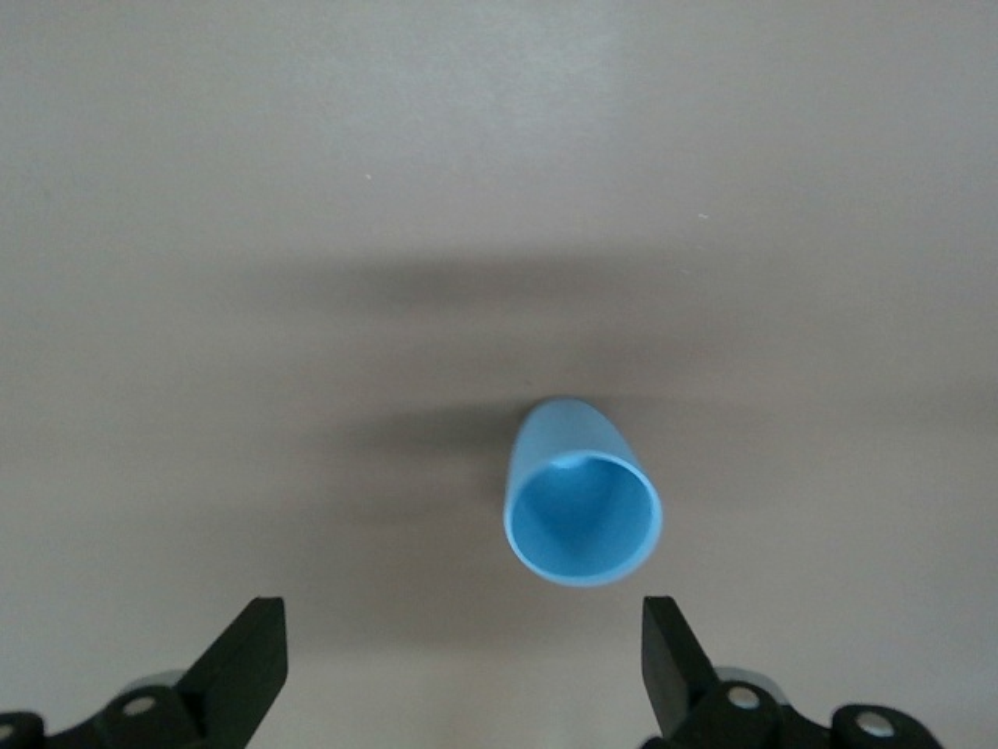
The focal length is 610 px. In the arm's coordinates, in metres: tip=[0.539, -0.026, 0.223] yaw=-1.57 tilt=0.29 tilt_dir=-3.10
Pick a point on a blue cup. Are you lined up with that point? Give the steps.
Blue cup: at (583, 507)
Spot straight below the gripper: (481, 349)
Gap right in the picture ≈ 0.063 m
Gap up in the picture ≈ -0.100 m
Picture right, in the arm's axes = (cos(yaw), sin(yaw)) = (cos(-1.57), sin(-1.57)) = (0.001, -1.000)
Picture up, in the arm's axes = (-sin(yaw), cos(yaw)) = (1.000, 0.001)
Move = gap right × picture right + gap up × picture up = 0.063 × (0.001, -1.000) + (-0.100) × (1.000, 0.001) = (-0.100, -0.063) m
New position = tip + move = (0.539, -0.026) + (-0.100, -0.063) = (0.439, -0.089) m
Length of the move = √((-0.100)² + (-0.063)²) = 0.118 m
Lined up (within 0.02 m)? 0.118 ≥ 0.02, so no
